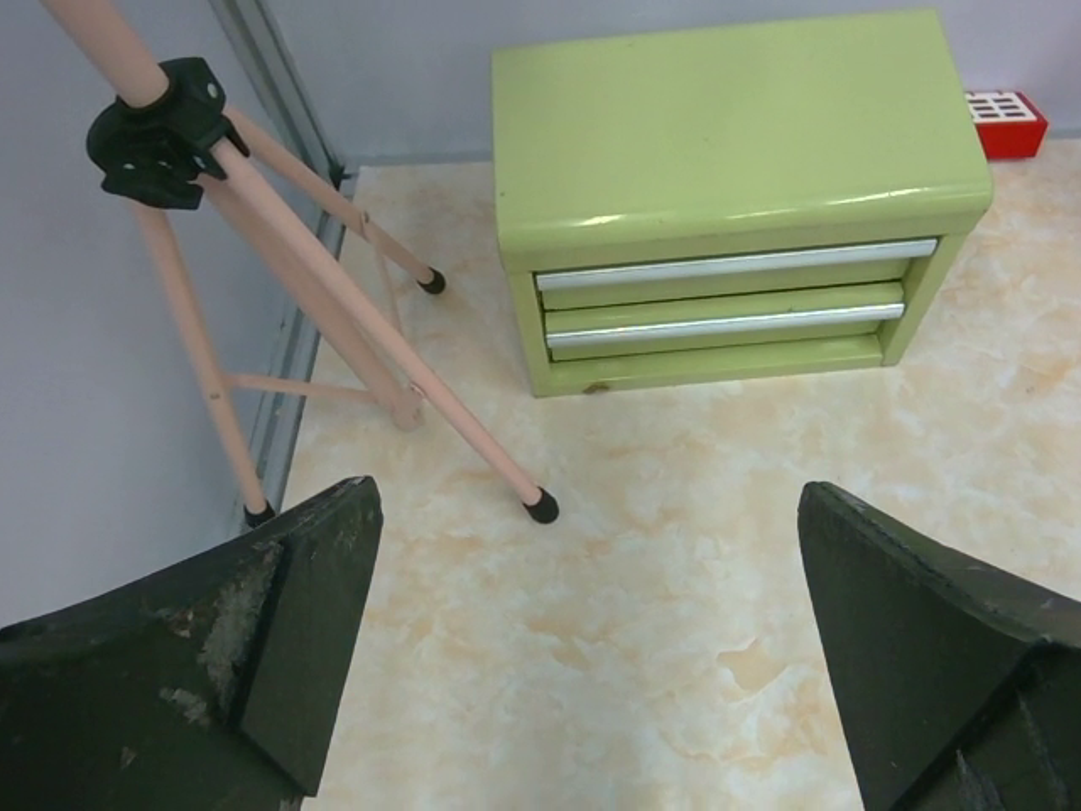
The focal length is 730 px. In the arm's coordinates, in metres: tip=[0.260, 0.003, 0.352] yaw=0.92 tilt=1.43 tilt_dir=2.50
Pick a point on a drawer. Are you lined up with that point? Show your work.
Drawer: pixel (737, 274)
Going straight down, the gripper lands at: (620, 740)
Offset right in the picture ≈ 0.082 m
Offset up in the picture ≈ 0.251 m
Picture right, in the arm's axes = (cos(yaw), sin(yaw)) = (cos(0.92), sin(0.92)) = (0.606, 0.796)
Picture up, in the arm's axes = (-sin(yaw), cos(yaw)) = (-0.796, 0.606)
Move = offset right × picture right + offset up × picture up = 0.082 × (0.606, 0.796) + 0.251 × (-0.796, 0.606) = (-0.150, 0.217) m
Goal = tip + move = (0.260, 0.003) + (-0.150, 0.217) = (0.110, 0.220) m
Length of the move = √((-0.150)² + 0.217²) = 0.264 m
Lined up (within 0.02 m)? 0.264 ≥ 0.02, so no
